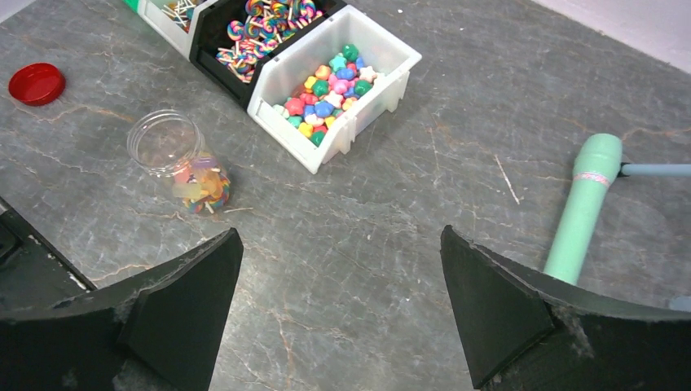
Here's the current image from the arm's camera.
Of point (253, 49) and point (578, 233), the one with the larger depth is point (253, 49).
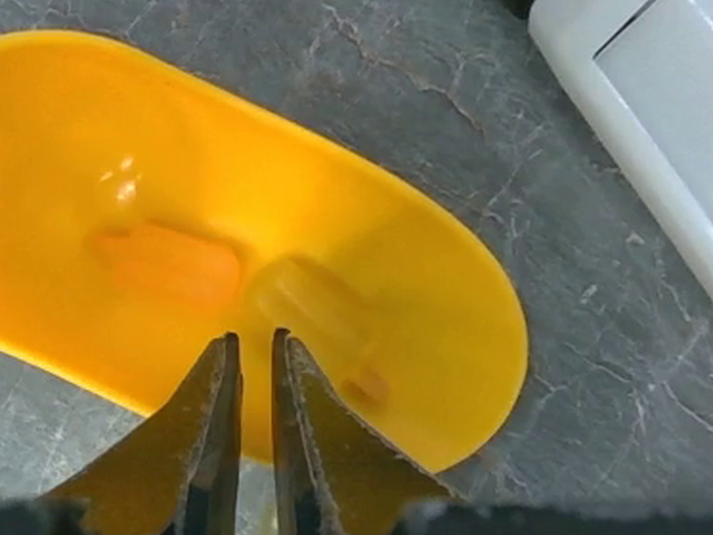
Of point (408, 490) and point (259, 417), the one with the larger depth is point (259, 417).
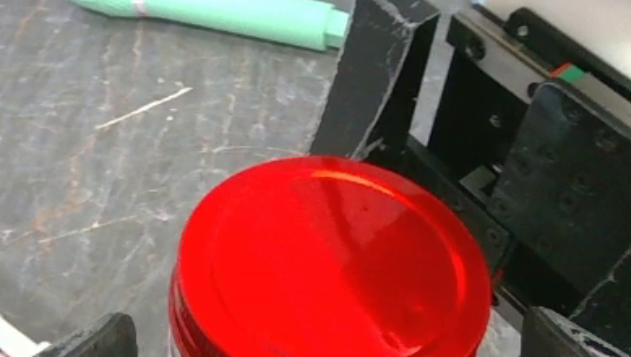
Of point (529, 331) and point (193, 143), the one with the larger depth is point (193, 143).
